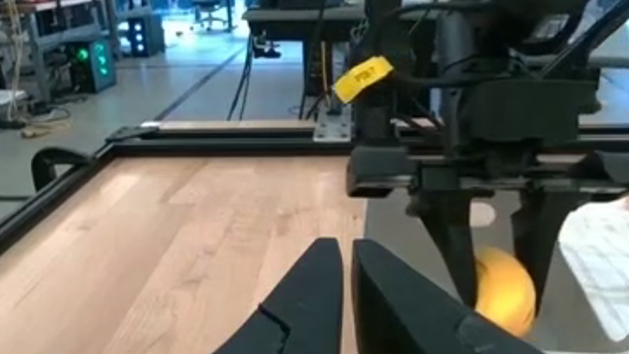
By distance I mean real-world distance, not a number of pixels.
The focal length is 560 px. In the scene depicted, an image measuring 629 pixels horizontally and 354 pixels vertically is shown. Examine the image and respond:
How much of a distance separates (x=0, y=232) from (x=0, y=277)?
70 millimetres

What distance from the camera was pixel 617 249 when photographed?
46.1 cm

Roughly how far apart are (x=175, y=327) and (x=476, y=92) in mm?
268

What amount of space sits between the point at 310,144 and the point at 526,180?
1.420ft

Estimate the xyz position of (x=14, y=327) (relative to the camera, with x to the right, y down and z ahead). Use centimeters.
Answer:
(-22.6, 11.3, 41.4)

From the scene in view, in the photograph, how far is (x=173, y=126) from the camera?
0.865 metres

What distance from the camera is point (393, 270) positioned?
9.0cm

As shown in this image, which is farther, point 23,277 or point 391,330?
point 23,277

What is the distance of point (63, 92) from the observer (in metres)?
4.567

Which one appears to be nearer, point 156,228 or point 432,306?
point 432,306

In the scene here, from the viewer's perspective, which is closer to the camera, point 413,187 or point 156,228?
point 413,187

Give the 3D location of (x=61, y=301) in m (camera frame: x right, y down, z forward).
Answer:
(-0.204, 0.100, 0.445)

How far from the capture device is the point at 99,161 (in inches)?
28.72

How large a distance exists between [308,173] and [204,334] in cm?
32.1

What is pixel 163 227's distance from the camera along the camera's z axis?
56.9 centimetres

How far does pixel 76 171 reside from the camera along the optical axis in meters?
0.691

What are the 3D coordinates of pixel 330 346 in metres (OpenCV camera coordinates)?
(0.002, 0.020, 0.066)

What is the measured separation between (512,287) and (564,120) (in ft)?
0.322

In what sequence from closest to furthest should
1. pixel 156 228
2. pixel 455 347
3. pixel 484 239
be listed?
pixel 455 347, pixel 484 239, pixel 156 228

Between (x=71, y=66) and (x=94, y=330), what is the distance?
4.669 meters

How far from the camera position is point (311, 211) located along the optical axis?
1.950 feet

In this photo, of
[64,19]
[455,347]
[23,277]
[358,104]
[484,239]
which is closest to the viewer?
[455,347]

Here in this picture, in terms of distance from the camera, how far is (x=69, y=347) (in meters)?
0.391
